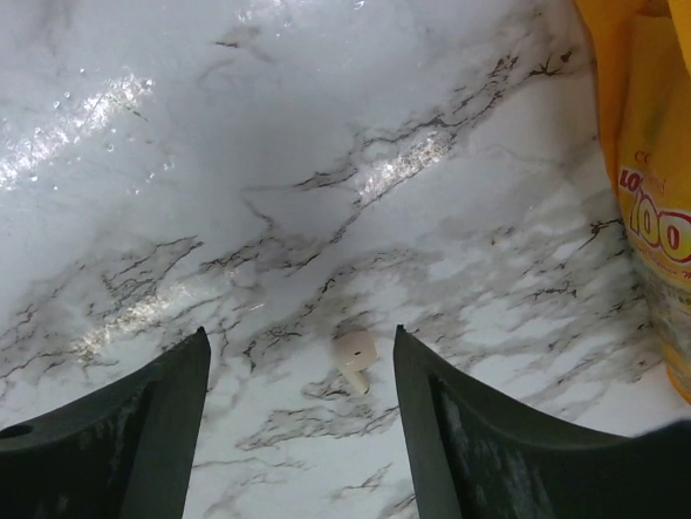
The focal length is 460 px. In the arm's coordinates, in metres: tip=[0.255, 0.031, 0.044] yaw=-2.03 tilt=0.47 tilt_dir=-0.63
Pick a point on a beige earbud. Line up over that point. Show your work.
Beige earbud: pixel (356, 354)
Spot straight below the gripper: (296, 300)
Offset right in the picture ≈ 0.024 m
Offset up in the picture ≈ -0.024 m
Picture right, in the arm's axes = (cos(yaw), sin(yaw)) = (cos(-2.03), sin(-2.03)) = (-0.443, -0.896)
Picture up, in the arm's axes = (-sin(yaw), cos(yaw)) = (0.896, -0.443)
Move = offset right × picture right + offset up × picture up = 0.024 × (-0.443, -0.896) + (-0.024) × (0.896, -0.443) = (-0.032, -0.011) m
New position = tip + move = (0.255, 0.031) + (-0.032, -0.011) = (0.223, 0.020) m
Distance to move = √((-0.032)² + (-0.011)²) = 0.034 m
Lined up before moving (within 0.02 m)? 0.034 ≥ 0.02, so no
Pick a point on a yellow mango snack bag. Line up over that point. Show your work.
Yellow mango snack bag: pixel (640, 35)
Spot straight below the gripper: (296, 300)
Offset right in the picture ≈ 0.101 m
Offset up in the picture ≈ 0.090 m
Picture right, in the arm's axes = (cos(yaw), sin(yaw)) = (cos(-2.03), sin(-2.03)) = (-0.443, -0.896)
Picture up, in the arm's axes = (-sin(yaw), cos(yaw)) = (0.896, -0.443)
Move = offset right × picture right + offset up × picture up = 0.101 × (-0.443, -0.896) + 0.090 × (0.896, -0.443) = (0.036, -0.130) m
New position = tip + move = (0.255, 0.031) + (0.036, -0.130) = (0.291, -0.099) m
Distance to move = √(0.036² + (-0.130)²) = 0.135 m
Lined up before moving (within 0.02 m)? 0.135 ≥ 0.02, so no
